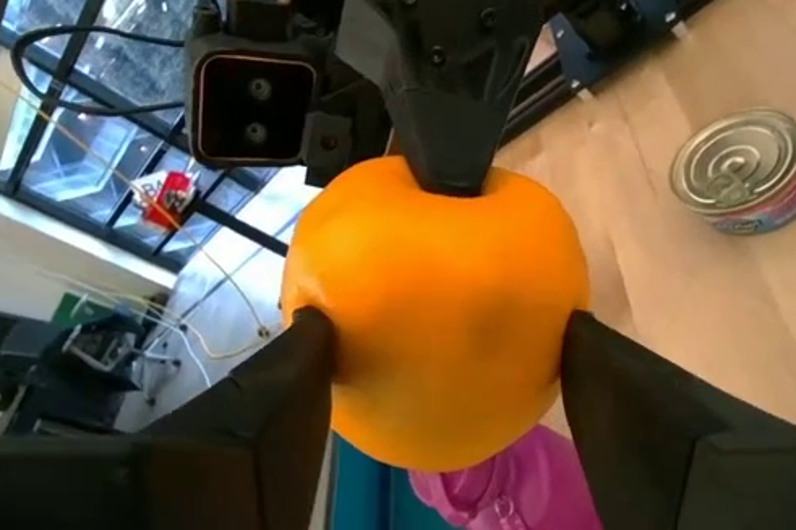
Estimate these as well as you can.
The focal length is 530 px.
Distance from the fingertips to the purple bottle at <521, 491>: 0.193 meters.
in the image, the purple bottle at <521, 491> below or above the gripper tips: Below.
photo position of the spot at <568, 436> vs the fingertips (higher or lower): Lower.
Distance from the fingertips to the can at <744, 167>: 0.355 meters.
